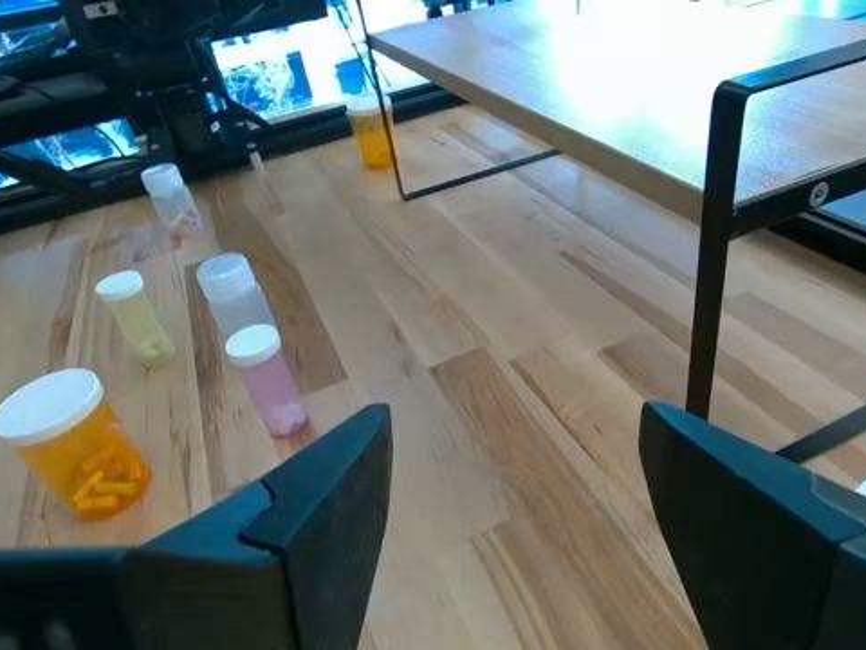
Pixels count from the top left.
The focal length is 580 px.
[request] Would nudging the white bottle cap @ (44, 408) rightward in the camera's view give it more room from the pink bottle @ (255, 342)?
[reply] no
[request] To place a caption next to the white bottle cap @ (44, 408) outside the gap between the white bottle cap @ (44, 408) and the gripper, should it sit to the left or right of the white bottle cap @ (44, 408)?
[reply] left
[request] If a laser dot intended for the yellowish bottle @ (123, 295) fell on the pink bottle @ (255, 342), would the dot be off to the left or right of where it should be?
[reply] right
